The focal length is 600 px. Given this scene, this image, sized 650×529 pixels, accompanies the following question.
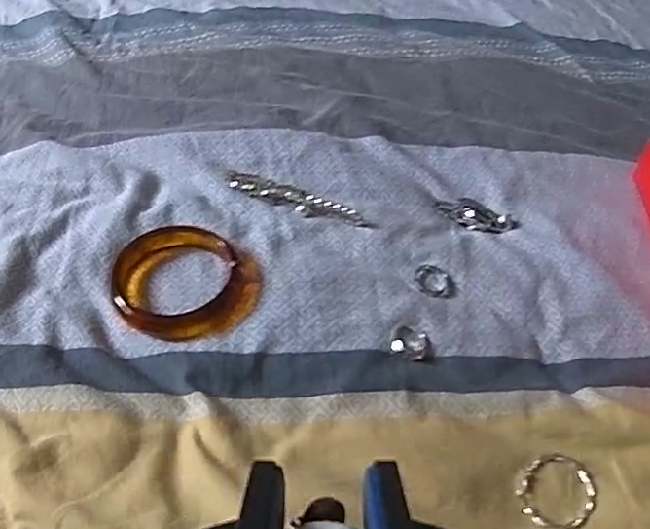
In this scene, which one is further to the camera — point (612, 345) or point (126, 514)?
point (612, 345)

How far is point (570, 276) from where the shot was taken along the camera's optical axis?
355 mm

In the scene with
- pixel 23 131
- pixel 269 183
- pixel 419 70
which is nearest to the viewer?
pixel 269 183

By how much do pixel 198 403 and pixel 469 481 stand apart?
13.3cm

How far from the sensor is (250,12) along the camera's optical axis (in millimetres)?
587

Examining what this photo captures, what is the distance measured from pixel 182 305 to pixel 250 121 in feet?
0.558

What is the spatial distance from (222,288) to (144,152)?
140 millimetres

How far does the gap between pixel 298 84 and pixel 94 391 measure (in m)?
0.302

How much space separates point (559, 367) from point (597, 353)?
2.9cm

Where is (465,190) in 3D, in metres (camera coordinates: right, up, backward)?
(0.096, 0.052, -0.403)

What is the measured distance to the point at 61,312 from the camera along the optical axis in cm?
30.6

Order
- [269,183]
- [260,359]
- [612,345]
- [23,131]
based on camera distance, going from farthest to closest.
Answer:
[23,131] > [269,183] > [612,345] > [260,359]

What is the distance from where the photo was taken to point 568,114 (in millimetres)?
487

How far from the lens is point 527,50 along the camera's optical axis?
576 mm

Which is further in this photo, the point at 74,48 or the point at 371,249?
the point at 74,48

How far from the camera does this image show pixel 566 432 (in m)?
0.282

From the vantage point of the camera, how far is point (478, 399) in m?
0.292

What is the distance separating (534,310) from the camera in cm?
33.5

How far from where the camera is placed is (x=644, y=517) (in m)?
0.248

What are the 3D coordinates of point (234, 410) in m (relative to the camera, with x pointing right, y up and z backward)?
(-0.043, -0.069, -0.275)

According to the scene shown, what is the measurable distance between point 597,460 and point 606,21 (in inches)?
24.96

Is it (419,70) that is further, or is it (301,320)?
(419,70)

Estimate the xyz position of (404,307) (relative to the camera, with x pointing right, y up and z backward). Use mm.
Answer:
(44, -23, -328)
